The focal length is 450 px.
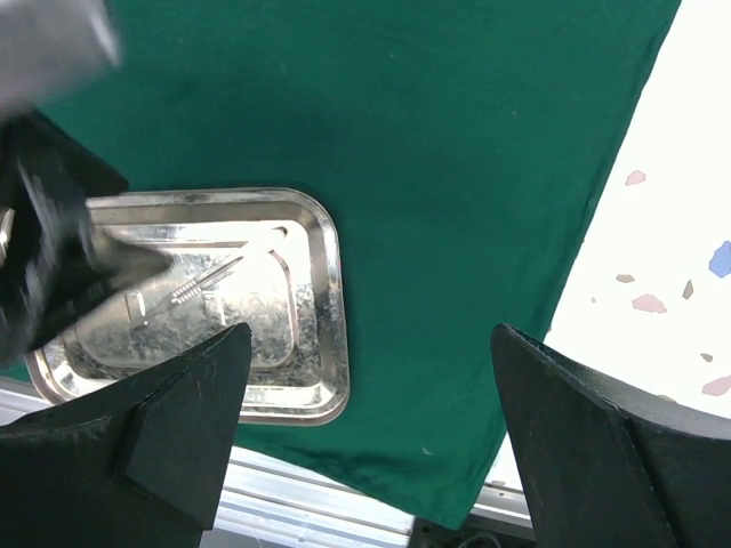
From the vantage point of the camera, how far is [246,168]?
269 mm

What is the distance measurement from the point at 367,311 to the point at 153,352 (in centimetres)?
16.1

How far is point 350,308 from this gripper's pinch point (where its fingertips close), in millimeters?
144

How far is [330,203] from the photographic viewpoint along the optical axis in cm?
27.0

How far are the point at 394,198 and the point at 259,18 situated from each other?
0.121m

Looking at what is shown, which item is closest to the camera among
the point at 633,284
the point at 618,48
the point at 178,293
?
the point at 618,48

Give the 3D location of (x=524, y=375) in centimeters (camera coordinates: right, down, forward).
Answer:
(3.9, 2.5, 11.7)

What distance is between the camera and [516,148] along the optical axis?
0.246m

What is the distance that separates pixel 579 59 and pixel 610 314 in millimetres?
147

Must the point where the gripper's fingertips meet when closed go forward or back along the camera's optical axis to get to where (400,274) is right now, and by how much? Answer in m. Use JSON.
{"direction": "forward", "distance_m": 0.130}

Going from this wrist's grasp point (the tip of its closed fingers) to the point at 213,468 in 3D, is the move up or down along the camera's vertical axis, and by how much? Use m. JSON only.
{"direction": "down", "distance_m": 0.030}

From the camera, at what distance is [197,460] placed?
10.5 cm

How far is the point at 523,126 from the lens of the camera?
0.242 meters

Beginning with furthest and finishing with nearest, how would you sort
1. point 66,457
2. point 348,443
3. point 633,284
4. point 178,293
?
1. point 348,443
2. point 178,293
3. point 633,284
4. point 66,457

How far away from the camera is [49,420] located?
0.233 ft

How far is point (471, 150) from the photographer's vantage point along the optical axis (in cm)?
25.0

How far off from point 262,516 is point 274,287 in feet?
0.682

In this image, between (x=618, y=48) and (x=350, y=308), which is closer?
(x=618, y=48)

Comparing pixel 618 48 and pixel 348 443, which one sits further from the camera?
pixel 348 443

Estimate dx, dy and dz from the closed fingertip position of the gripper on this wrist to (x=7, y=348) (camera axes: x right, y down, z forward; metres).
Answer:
(-0.131, 0.006, 0.011)

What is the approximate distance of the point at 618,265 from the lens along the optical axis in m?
0.263

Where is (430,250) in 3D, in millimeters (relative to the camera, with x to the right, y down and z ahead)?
(33, -19, 272)

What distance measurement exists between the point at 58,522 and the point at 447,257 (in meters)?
0.232

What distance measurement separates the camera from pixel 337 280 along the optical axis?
0.932 feet

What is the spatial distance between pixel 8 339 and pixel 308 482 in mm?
250

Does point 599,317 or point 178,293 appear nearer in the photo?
point 599,317

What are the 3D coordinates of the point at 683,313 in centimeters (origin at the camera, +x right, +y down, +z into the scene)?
(18.5, 1.9, 26.6)
